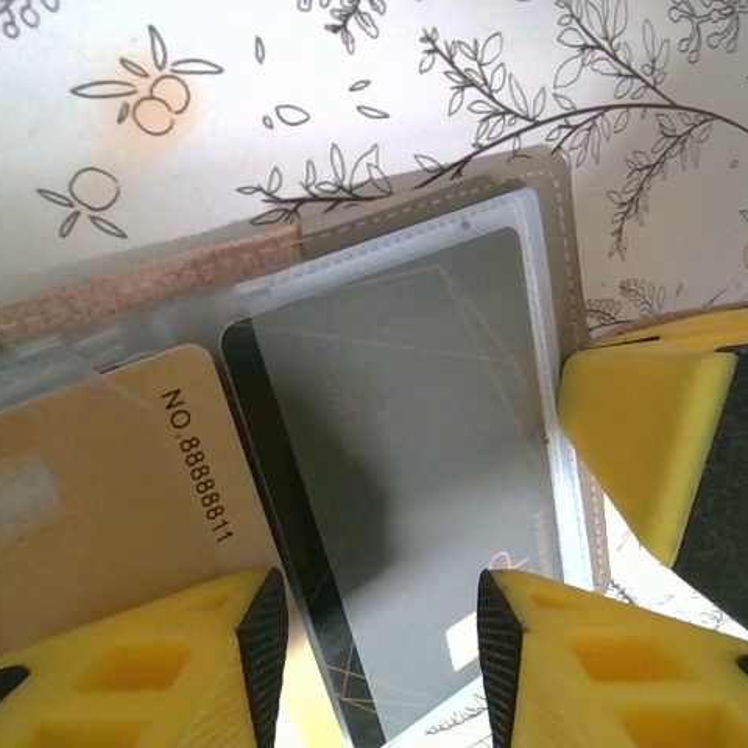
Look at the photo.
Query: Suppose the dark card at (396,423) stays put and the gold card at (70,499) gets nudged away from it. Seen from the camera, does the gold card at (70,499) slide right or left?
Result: Left
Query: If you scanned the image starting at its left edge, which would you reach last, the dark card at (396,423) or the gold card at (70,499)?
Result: The dark card
